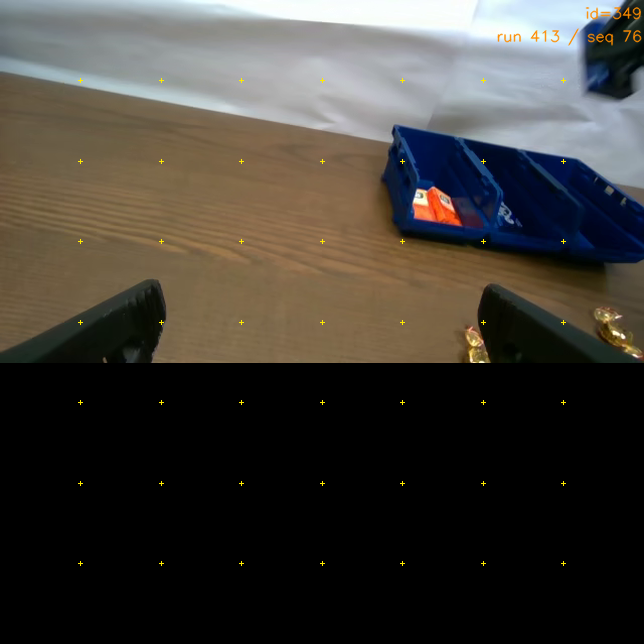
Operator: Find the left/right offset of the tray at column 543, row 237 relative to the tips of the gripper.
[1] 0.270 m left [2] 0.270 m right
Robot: [2] 0.270 m right
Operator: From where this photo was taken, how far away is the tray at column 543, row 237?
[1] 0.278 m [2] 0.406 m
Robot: [2] 0.406 m
